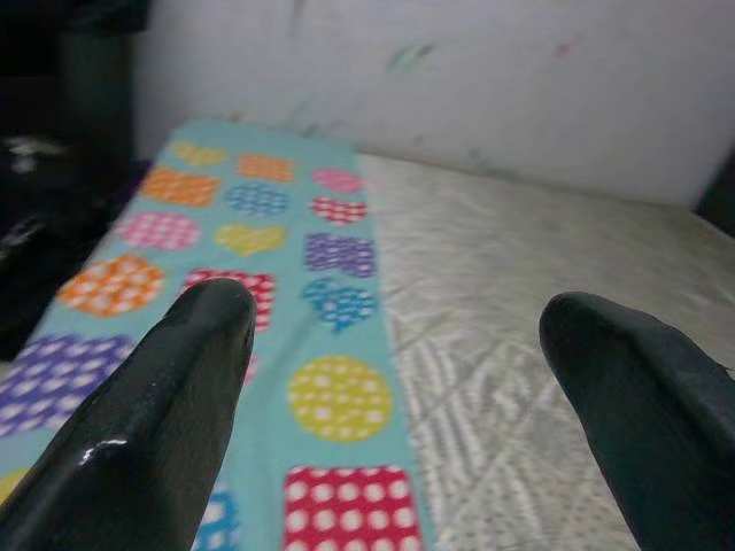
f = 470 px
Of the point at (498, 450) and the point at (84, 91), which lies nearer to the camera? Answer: The point at (498, 450).
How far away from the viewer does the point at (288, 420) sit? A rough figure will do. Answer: ~541 millimeters.
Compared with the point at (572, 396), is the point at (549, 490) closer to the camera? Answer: No.
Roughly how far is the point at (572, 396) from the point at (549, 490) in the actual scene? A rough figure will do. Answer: ~541 millimeters.
